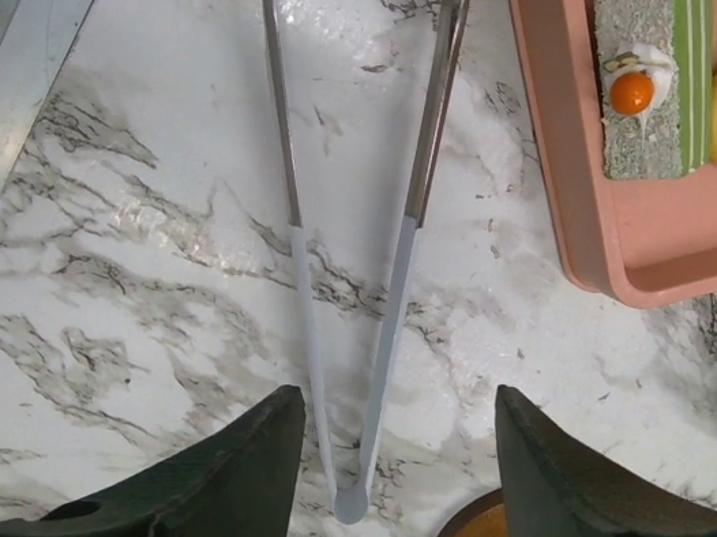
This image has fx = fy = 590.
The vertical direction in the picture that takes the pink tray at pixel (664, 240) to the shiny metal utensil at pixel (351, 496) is down.
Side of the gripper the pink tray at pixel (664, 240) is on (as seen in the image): right
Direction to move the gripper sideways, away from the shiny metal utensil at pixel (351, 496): right.
